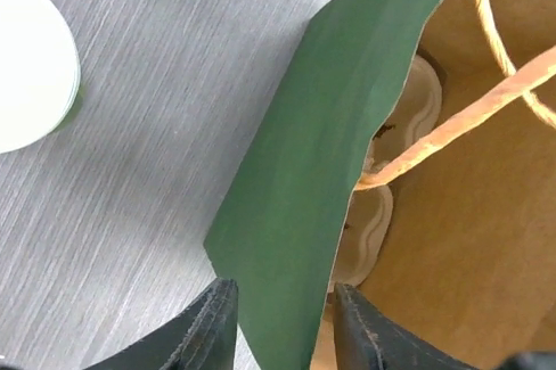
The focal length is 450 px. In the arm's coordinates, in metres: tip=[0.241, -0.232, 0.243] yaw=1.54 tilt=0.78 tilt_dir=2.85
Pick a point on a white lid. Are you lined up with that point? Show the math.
White lid: at (2, 54)
Going straight down, the gripper lands at: (283, 288)
Gap right in the picture ≈ -0.112 m
Gap up in the picture ≈ 0.097 m
Picture right, in the arm's axes = (cos(yaw), sin(yaw)) = (cos(1.54), sin(1.54)) = (0.031, 1.000)
Picture up, in the arm's axes = (-sin(yaw), cos(yaw)) = (-1.000, 0.031)
Move = gap right × picture right + gap up × picture up = -0.112 × (0.031, 1.000) + 0.097 × (-1.000, 0.031) = (-0.100, -0.109) m
Target = tip + move = (0.241, -0.232) + (-0.100, -0.109) = (0.141, -0.341) m
Length of the move = √((-0.100)² + (-0.109)²) = 0.148 m
Lined up (within 0.02 m)? 0.148 ≥ 0.02, so no
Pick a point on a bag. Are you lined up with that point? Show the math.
Bag: at (518, 247)
Going straight down, the gripper lands at: (283, 288)
Gap right in the picture ≈ 0.138 m
Gap up in the picture ≈ 0.000 m
Picture right, in the arm's axes = (cos(yaw), sin(yaw)) = (cos(1.54), sin(1.54)) = (0.031, 1.000)
Picture up, in the arm's axes = (-sin(yaw), cos(yaw)) = (-1.000, 0.031)
Move = gap right × picture right + gap up × picture up = 0.138 × (0.031, 1.000) + 0.000 × (-1.000, 0.031) = (0.004, 0.138) m
Target = tip + move = (0.241, -0.232) + (0.004, 0.138) = (0.245, -0.094) m
Length of the move = √(0.004² + 0.138²) = 0.138 m
Lined up (within 0.02 m)? 0.138 ≥ 0.02, so no
